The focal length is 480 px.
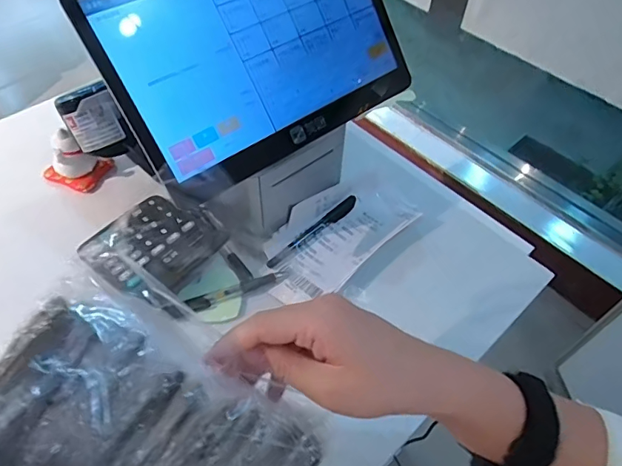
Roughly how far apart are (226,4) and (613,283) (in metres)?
1.510

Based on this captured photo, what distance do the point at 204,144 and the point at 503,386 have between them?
28.7 cm

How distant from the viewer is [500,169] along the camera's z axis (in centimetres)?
164.5

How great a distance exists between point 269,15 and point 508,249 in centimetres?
38.2

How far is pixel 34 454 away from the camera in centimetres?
21.5

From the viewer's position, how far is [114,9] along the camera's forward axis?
0.355 metres

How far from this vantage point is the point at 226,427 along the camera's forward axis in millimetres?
264

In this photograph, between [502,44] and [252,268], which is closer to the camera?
[252,268]

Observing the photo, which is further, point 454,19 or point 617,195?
point 454,19

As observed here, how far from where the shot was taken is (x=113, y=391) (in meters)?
0.236

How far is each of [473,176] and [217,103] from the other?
1407 millimetres

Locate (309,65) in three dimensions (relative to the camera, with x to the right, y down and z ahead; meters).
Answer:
(-0.001, -0.157, 0.444)

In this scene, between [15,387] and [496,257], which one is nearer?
[15,387]

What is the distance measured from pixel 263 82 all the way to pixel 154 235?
22.4 cm

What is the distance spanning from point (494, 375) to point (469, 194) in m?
1.426

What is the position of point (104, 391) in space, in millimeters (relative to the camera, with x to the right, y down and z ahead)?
(-102, 78, 234)

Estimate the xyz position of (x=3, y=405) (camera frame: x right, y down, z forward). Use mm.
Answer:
(-139, 78, 214)

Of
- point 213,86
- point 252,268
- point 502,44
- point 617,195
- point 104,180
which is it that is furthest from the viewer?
point 617,195

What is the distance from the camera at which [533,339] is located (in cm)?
133.0

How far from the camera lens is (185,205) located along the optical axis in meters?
0.550

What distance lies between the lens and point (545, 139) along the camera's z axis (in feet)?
6.987

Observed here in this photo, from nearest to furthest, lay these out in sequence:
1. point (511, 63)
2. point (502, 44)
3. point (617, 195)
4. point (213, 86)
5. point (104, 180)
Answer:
point (213, 86), point (104, 180), point (502, 44), point (617, 195), point (511, 63)

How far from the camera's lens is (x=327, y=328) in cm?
27.4
